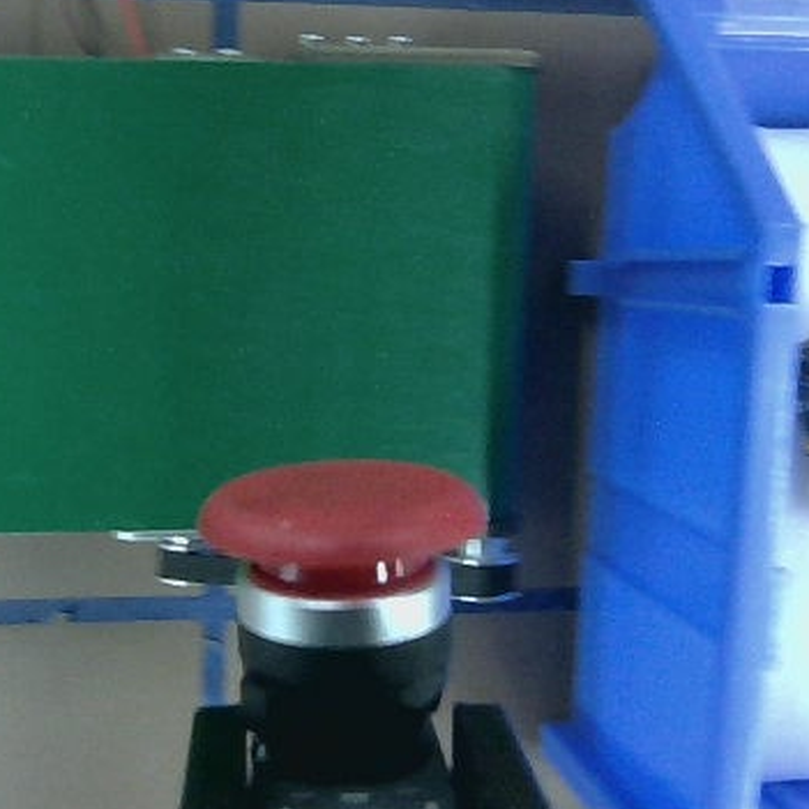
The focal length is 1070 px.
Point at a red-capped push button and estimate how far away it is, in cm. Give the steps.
Pixel: (328, 528)
Edge pixels: (201, 530), (485, 530)
Span in pixels = 485 - 201 = 284 px
Physical span ≈ 4.0 cm
Distance = focal length × physical span / span in pixels = 1070 × 4.0 / 284 = 15.1 cm
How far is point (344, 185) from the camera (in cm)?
34.0
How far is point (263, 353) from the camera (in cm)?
34.3
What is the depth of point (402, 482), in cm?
15.9
